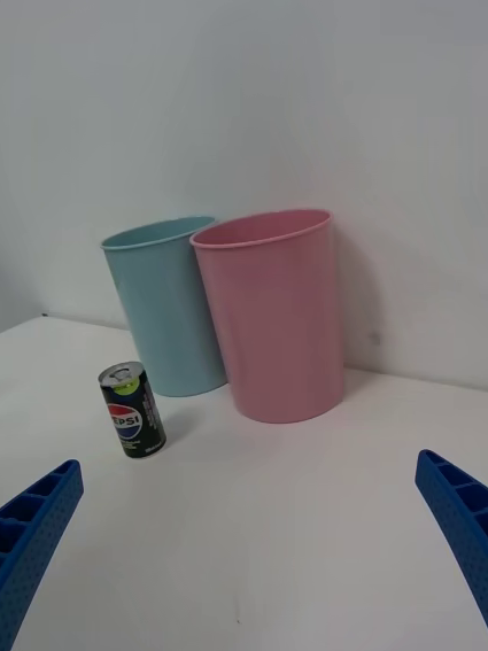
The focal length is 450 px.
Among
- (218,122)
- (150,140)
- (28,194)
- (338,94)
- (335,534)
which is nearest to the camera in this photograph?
(335,534)

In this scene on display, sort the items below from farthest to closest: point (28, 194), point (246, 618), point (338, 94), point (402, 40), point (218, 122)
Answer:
point (28, 194) > point (218, 122) > point (338, 94) > point (402, 40) > point (246, 618)

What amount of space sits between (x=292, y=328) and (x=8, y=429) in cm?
44.4

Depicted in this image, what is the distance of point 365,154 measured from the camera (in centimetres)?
50.3

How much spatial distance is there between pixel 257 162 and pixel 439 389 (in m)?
0.36

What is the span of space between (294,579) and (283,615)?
31 mm

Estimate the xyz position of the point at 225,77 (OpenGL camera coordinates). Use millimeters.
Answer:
(-23, 308, -567)

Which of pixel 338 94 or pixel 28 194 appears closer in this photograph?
pixel 338 94

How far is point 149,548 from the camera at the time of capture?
398mm

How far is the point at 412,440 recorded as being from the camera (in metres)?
0.47

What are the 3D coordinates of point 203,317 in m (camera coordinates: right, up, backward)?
(-0.053, 0.010, -0.602)

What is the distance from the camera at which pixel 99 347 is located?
2.872 ft

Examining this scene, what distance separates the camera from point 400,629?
0.963 feet

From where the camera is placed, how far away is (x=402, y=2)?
0.43 m

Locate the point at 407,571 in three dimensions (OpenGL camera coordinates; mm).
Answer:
(124, -186, -332)

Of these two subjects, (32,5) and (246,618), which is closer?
(246,618)

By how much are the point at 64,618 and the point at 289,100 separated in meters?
0.56

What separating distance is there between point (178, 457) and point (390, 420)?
0.24m

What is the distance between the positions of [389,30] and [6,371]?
81.0 centimetres

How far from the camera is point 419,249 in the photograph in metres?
0.51

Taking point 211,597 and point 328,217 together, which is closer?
point 211,597

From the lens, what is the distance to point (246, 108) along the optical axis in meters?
0.57

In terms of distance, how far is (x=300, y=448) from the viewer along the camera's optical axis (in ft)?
1.61
